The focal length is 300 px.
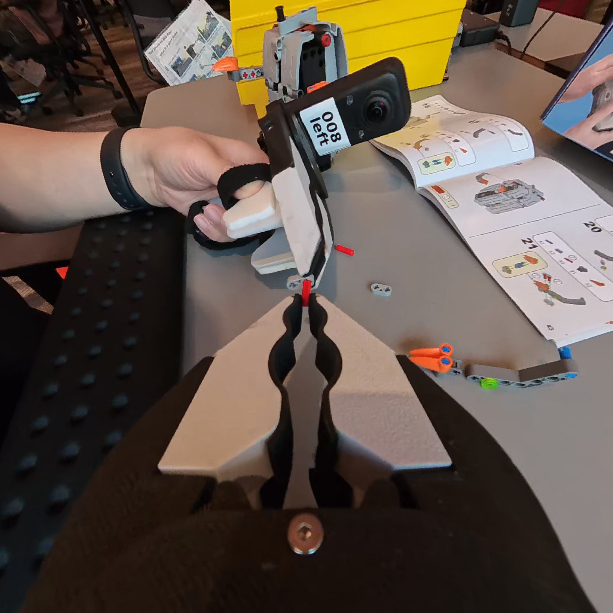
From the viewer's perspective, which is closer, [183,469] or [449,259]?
[183,469]

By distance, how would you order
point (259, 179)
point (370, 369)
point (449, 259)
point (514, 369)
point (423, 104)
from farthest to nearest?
point (423, 104) > point (449, 259) > point (259, 179) > point (514, 369) > point (370, 369)

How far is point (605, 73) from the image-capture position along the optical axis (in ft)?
0.846

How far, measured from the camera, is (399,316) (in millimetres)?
212

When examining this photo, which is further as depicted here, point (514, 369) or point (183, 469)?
point (514, 369)

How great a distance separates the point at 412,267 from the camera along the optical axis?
9.41 inches

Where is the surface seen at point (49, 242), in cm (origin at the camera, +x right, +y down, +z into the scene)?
(-38.9, -9.5, 47.2)

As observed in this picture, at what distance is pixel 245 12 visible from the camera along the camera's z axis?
507 mm

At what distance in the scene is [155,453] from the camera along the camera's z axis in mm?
66

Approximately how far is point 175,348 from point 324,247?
0.123 metres

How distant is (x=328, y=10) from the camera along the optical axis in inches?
14.31

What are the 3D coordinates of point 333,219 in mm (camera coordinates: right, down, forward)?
(27, -81, 291)

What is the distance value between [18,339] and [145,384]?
0.430ft

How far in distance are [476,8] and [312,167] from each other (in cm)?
297.1

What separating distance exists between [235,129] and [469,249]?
369 millimetres

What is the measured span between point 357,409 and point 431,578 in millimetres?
36

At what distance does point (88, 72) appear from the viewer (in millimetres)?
3247

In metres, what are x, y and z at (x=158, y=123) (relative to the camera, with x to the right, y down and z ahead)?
(-0.228, -0.282, 0.492)

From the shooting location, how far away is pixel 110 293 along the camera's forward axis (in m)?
0.236

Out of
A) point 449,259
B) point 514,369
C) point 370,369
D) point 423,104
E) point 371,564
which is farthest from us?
point 423,104

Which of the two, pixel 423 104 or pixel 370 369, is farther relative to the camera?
pixel 423 104

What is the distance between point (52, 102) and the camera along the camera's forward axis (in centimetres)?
303.9

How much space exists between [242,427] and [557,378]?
0.170 m
